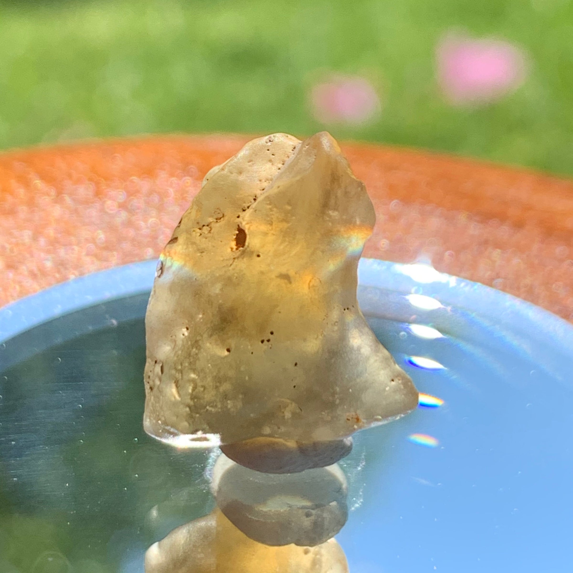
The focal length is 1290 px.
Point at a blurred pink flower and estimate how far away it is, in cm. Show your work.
Pixel: (478, 69)
Endpoints: (437, 67), (525, 69)
Apparent span = sqrt((525 - 437)**2 + (69 - 67)**2) = 88 px
Actual span ~ 5.5 cm
Depth = focal length * actual span / apparent span = 1290 * 5.5 / 88 = 80.6 cm
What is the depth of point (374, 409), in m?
0.355
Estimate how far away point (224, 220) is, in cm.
34.8
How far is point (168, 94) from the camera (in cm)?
78.6
